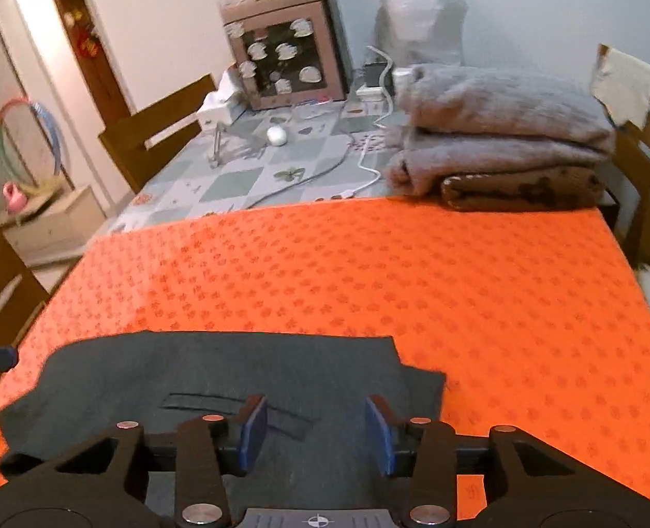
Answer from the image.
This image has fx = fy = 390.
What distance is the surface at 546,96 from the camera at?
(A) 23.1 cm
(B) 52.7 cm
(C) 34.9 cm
C
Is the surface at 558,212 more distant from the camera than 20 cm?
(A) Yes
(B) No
A
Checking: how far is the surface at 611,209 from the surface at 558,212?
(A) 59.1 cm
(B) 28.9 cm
A
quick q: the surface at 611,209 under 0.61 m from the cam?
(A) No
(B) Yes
A
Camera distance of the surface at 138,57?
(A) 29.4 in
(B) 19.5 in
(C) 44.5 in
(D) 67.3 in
C
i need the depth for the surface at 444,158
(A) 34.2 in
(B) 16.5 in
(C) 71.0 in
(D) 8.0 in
B
